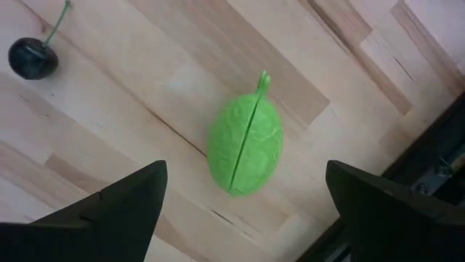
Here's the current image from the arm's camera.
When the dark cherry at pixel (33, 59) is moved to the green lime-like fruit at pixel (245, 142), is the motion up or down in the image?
down

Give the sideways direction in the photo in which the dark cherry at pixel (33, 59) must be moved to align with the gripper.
right

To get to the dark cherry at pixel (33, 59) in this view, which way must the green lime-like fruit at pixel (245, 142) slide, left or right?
left

